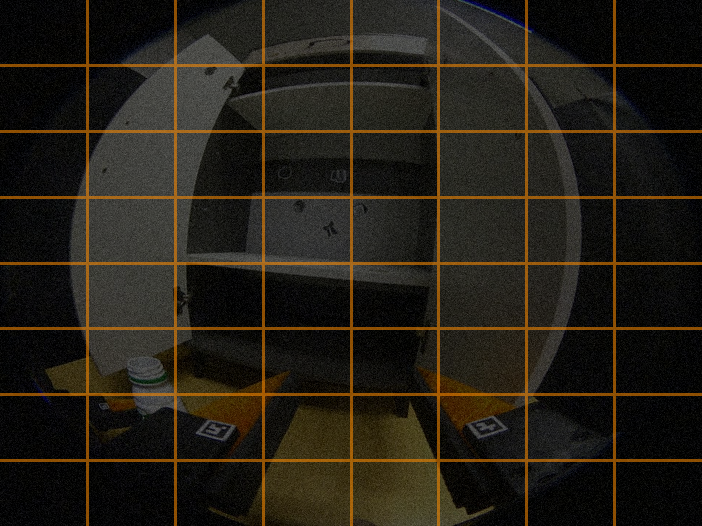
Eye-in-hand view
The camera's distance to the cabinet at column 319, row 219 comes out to 59cm.
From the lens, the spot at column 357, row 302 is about 61cm away.
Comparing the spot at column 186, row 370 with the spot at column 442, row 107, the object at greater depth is the spot at column 186, row 370.
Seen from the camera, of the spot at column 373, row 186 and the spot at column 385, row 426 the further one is the spot at column 373, row 186.
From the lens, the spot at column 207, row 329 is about 47cm away.
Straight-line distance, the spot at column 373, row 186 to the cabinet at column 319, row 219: 17cm.
